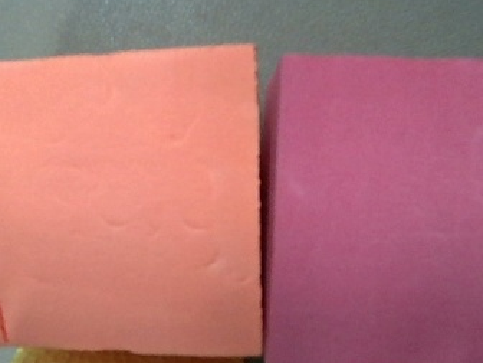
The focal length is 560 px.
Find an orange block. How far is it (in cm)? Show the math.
Location: (101, 173)
Endpoints: (95, 55), (112, 349)
Span in the image = √((112 - 95)² + (349 - 55)²) = 294 px
Actual span ≈ 5.7 cm
Depth = focal length × actual span / span in the image = 560 × 5.7 / 294 = 10.9 cm
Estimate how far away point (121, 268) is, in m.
0.11
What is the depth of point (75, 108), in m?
0.11
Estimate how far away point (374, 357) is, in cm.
10.4
